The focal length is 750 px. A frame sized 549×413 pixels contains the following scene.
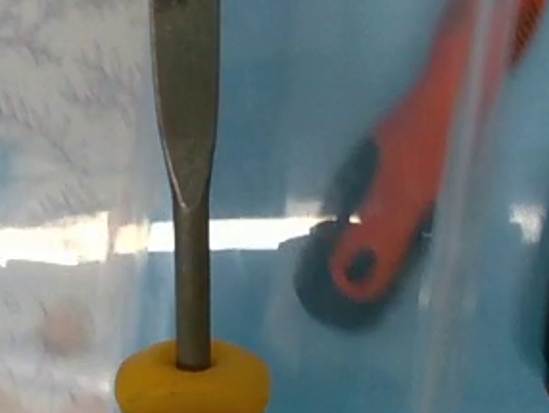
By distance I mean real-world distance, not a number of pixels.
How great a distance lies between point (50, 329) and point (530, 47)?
0.552 ft

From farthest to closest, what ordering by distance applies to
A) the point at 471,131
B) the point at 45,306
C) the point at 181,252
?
the point at 45,306 → the point at 471,131 → the point at 181,252

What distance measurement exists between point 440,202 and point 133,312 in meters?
0.099

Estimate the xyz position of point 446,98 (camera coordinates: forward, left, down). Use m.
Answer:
(0.211, -0.046, -0.030)

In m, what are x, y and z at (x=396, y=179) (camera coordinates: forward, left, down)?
(0.215, -0.033, -0.008)

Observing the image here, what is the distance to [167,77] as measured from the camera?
0.261ft

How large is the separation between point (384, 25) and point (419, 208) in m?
0.052

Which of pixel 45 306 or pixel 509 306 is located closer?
pixel 509 306

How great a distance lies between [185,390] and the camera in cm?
8.4

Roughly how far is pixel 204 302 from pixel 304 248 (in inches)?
5.32

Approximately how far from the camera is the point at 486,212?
212 millimetres

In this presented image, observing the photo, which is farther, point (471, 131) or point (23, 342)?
point (23, 342)

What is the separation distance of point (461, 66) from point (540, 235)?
50 millimetres

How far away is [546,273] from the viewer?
0.688 ft

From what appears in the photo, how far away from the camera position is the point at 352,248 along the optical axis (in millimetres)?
220

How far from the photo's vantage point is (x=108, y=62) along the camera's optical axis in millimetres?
230

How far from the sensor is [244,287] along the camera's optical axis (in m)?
0.227

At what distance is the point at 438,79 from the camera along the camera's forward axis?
0.691 ft

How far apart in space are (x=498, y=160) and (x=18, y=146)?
0.148 meters

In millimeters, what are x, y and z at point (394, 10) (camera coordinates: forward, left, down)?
(211, -33, -54)

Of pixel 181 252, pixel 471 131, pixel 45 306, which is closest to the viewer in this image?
pixel 181 252

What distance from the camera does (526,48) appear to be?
0.206 meters
